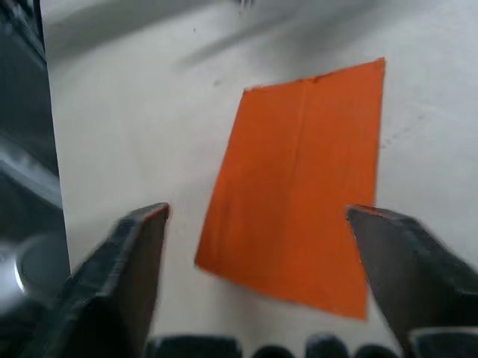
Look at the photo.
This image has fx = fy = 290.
Width across the paper at (299, 186), please.
1: 7.2 cm
2: 15.3 cm
Answer: 1
From where this photo was taken, how far away is the paper at (299, 186)?
1: 23.7 cm
2: 13.3 cm
Answer: 2
